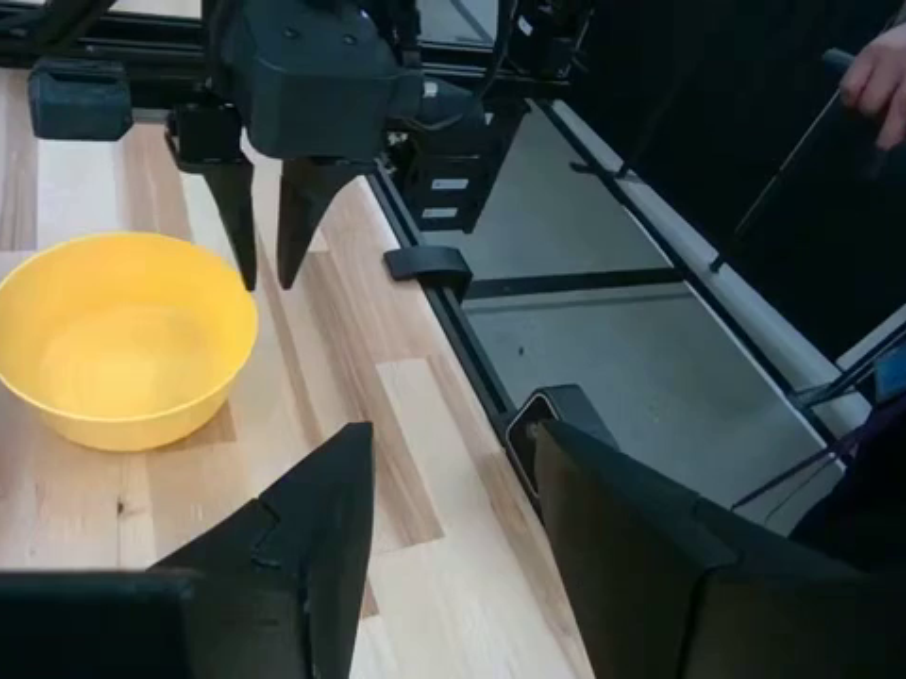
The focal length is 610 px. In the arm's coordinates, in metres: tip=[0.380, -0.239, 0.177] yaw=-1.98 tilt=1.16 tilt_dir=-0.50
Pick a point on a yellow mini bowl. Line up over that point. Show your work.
Yellow mini bowl: at (121, 340)
Where the gripper would land: below the image
Error right in the image ≈ -0.135 m
Error up in the image ≈ 0.173 m
Image right, in the arm's axes = (cos(yaw), sin(yaw)) = (cos(-1.98), sin(-1.98)) = (-0.398, -0.917)
Image up, in the arm's axes = (-sin(yaw), cos(yaw)) = (0.917, -0.398)
Move = error right × image right + error up × image up = -0.135 × (-0.398, -0.917) + 0.173 × (0.917, -0.398) = (0.212, 0.055) m
New position = tip + move = (0.380, -0.239) + (0.212, 0.055) = (0.592, -0.184) m
Distance to move = √(0.212² + 0.055²) = 0.219 m
Already lined up (within 0.02 m)? 0.219 ≥ 0.02, so no
